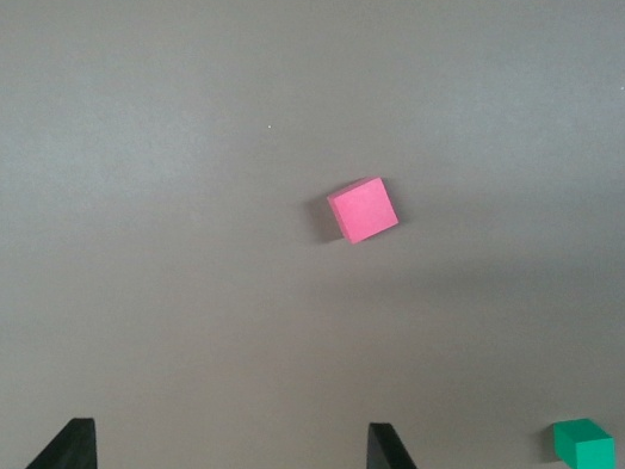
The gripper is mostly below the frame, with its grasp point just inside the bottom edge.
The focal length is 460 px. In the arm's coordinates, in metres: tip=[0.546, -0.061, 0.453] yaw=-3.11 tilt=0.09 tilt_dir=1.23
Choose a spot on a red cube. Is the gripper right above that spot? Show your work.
Red cube: at (364, 210)
Where the gripper would land: (264, 262)
Error right in the picture ~ 0.119 m
Error up in the picture ~ 0.069 m
Picture right, in the arm's axes = (cos(yaw), sin(yaw)) = (cos(-3.11), sin(-3.11)) = (-1.000, -0.032)
Picture up, in the arm's axes = (-sin(yaw), cos(yaw)) = (0.032, -1.000)
Move = error right * picture right + error up * picture up = 0.119 * (-1.000, -0.032) + 0.069 * (0.032, -1.000) = (-0.117, -0.073) m
Goal = tip + move = (0.546, -0.061) + (-0.117, -0.073) = (0.429, -0.134) m
Distance to move = sqrt((-0.117)**2 + (-0.073)**2) = 0.138 m
Lined up (within 0.02 m)? 0.138 >= 0.02, so no
